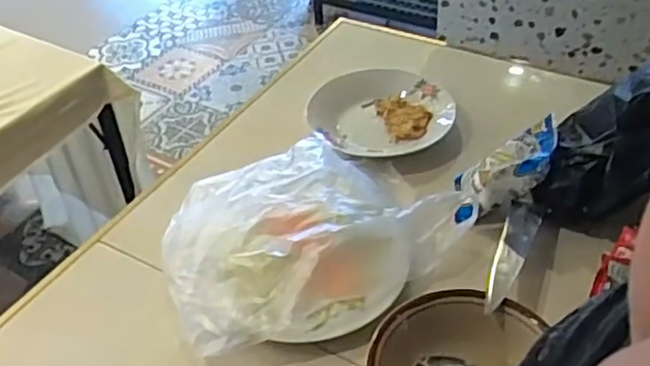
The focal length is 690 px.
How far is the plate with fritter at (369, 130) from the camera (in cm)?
96.4
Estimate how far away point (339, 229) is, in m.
0.76
